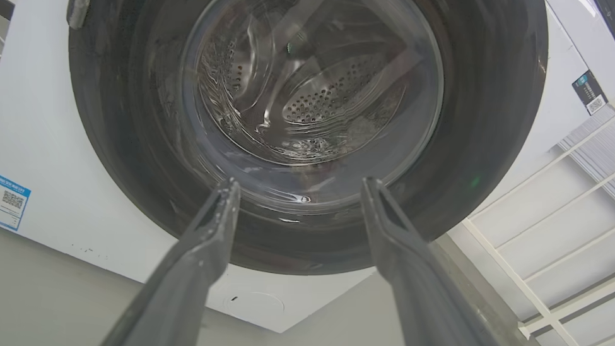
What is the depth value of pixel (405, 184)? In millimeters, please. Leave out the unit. 421
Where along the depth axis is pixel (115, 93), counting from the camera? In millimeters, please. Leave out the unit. 334
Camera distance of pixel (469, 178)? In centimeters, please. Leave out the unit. 39.1
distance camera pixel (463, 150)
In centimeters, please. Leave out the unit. 37.7
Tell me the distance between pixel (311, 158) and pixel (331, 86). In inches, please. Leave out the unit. 4.5
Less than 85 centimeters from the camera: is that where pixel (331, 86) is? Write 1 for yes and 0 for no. 1
